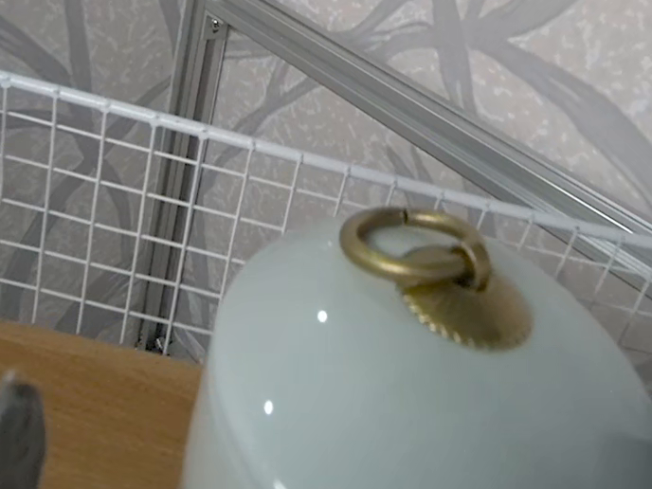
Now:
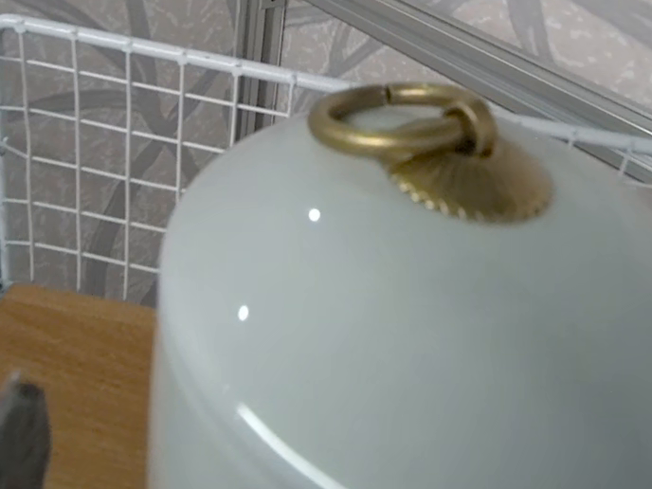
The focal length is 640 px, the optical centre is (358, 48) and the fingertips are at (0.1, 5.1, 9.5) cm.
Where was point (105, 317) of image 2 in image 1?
[59, 350]
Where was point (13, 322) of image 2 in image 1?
out of view
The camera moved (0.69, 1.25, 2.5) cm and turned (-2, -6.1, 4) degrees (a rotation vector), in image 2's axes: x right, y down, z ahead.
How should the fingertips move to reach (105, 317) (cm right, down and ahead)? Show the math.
In image 1: (59, 350)
Lens distortion: small
Without the rotation = (59, 350) rotated by (2, 6.1, -4) degrees = (162, 328)
Disparity in x = 162 - 105 = 57 px
Pixels from centre = 162 - 358 = -196 px
Depth = (focal length * move right - pixels from centre * move ahead) / disparity = (640 * 0.69 - (-196) * 2.5) / 57 = (441.6 - (-490)) / 57 = 931.6 / 57 = 16.3 cm
Right of the camera ~ -6.5 cm
Down from the camera ~ 6.4 cm
Offset = (right, down, depth) - fingertips = (-6.5, 6.4, 16.3) - (0.1, 5.1, 9.5) = (-6.6, 1.3, 6.8) cm
Is that point where the fingertips would close? no
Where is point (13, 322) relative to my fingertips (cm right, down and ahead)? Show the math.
In image 1: out of view, so can't triangulate
Depth ~ 15.9 cm
Right of the camera ~ -8.6 cm
Down from the camera ~ 6.4 cm
Offset = (right, down, depth) - fingertips = (-8.6, 6.4, 15.9) - (0.1, 5.1, 9.5) = (-8.7, 1.3, 6.4) cm
Is that point where the fingertips would close? no
